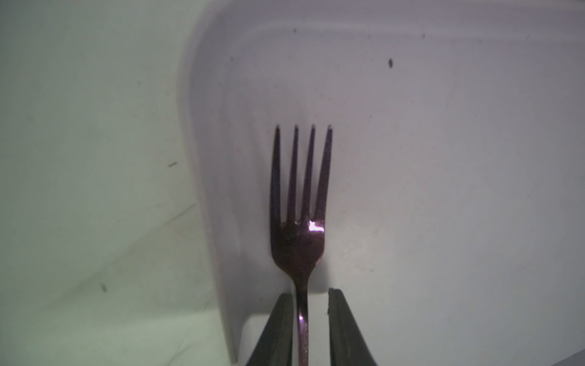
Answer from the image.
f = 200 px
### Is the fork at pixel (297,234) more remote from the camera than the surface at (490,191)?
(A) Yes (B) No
(B)

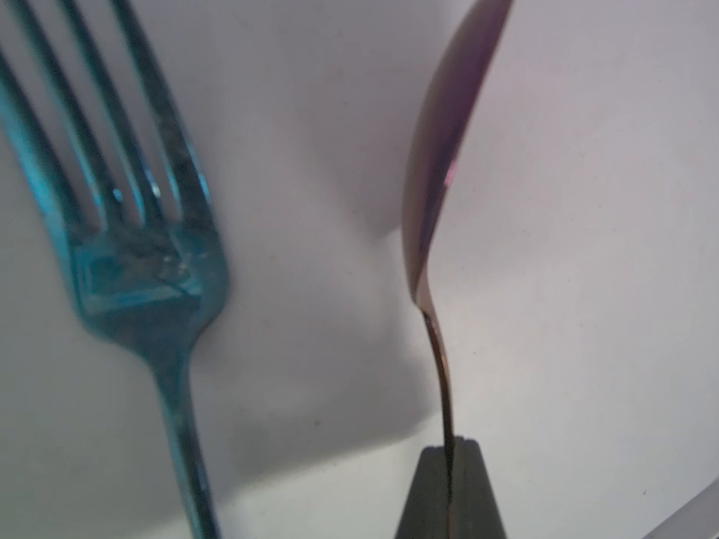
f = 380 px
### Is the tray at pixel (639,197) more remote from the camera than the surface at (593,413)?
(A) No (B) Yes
(A)

